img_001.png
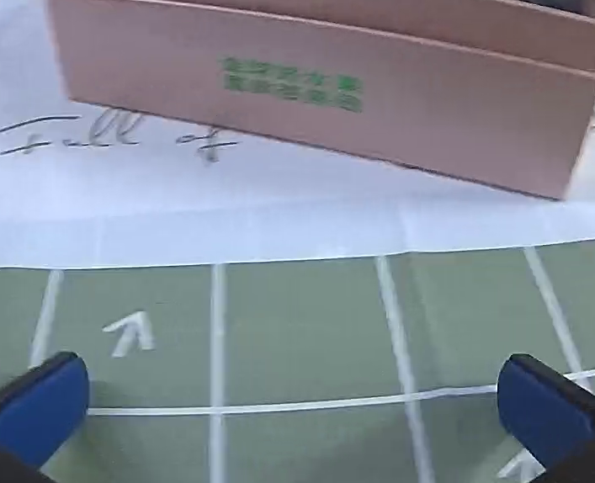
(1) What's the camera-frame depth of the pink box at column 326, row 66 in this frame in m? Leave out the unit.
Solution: 0.198
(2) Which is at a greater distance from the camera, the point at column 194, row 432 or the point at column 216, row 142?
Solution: point at column 216, row 142
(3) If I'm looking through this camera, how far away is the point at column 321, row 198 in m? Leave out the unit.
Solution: 0.205
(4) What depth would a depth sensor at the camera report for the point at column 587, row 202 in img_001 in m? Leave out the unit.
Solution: 0.205
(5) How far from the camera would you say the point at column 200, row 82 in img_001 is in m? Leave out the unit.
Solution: 0.219
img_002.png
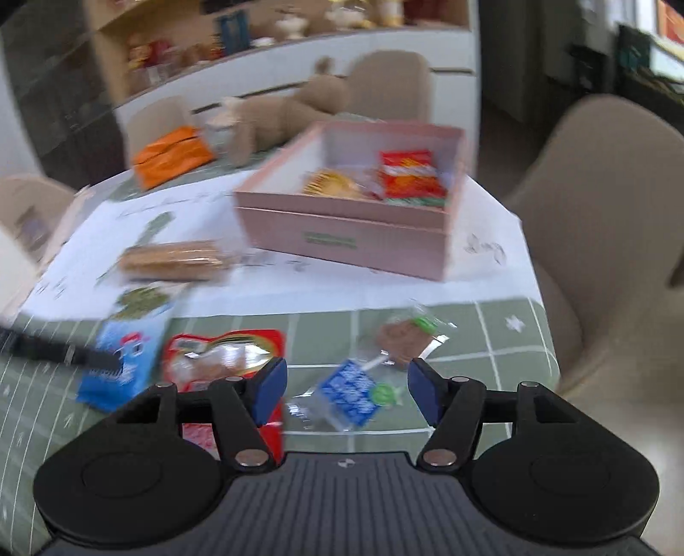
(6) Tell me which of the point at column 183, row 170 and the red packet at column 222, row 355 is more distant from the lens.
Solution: point at column 183, row 170
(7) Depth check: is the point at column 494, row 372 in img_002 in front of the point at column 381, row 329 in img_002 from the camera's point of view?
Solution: Yes.
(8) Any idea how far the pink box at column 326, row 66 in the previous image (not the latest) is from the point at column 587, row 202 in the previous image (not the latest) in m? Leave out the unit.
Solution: 0.103
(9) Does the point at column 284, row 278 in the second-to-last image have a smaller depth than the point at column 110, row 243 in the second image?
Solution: Yes.
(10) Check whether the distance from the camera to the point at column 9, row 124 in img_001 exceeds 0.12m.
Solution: Yes.
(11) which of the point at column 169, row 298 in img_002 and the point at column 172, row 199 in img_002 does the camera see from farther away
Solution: point at column 172, row 199 in img_002
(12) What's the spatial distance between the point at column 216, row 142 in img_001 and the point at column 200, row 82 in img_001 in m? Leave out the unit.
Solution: 0.023
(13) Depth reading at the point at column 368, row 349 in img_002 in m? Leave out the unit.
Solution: 0.222
